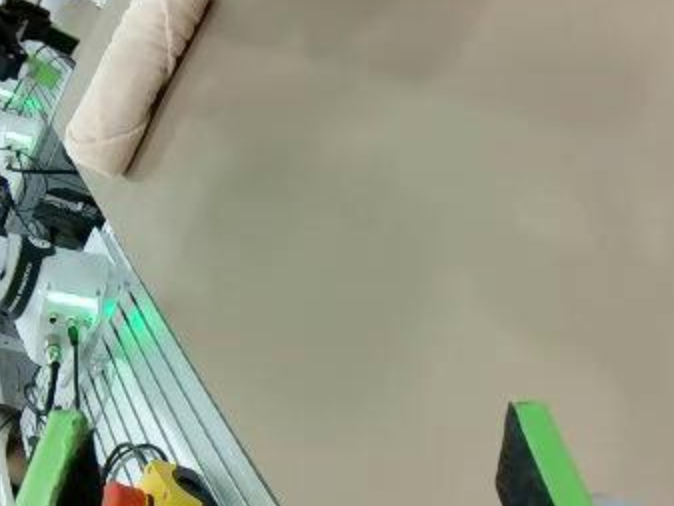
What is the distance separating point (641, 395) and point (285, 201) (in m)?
0.282

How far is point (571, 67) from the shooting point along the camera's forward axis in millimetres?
312

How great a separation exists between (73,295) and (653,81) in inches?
36.58

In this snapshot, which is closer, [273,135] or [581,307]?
[581,307]

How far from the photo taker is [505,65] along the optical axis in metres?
0.347

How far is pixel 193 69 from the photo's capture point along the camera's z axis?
681mm

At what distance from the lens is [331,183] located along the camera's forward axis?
43.6cm

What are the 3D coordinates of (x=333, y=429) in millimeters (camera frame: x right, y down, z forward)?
(-2, 90, 361)

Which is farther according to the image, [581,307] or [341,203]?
[341,203]

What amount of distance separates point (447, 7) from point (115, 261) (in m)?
0.804

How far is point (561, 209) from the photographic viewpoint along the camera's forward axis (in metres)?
0.294

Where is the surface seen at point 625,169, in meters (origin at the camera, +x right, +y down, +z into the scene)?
(0.116, -0.033, 0.274)

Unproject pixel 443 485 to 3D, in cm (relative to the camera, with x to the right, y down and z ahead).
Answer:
(4.5, 9.8, 29.5)

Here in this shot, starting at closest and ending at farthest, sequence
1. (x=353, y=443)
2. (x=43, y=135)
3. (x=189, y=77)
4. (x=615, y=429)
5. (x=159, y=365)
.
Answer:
(x=615, y=429) < (x=353, y=443) < (x=189, y=77) < (x=159, y=365) < (x=43, y=135)

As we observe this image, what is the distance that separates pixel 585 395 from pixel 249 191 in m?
0.313

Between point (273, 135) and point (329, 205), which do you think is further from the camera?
point (273, 135)

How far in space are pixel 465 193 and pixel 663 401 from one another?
0.480ft

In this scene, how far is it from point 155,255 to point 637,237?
0.440 metres

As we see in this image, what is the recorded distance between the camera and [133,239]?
2.177 feet

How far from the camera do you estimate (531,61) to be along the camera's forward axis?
1.095ft

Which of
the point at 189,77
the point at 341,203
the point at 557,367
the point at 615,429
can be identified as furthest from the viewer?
the point at 189,77

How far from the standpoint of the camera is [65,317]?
102.5 cm

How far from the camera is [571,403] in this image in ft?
0.856
